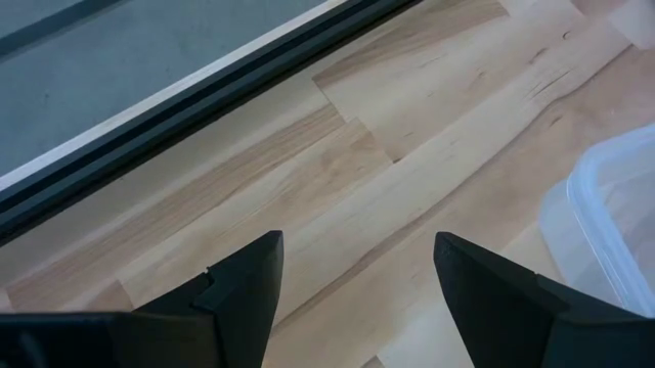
On which side, left or right, of the fingers is the black frame rail near 83,172?
[A] right [B] left
[B]
How far forward must the end effector still travel before its fingertips draw level with the black frame rail near 83,172?
[A] 134 millimeters [B] 67 millimeters [C] 33 millimeters [D] 17 millimeters
[A]
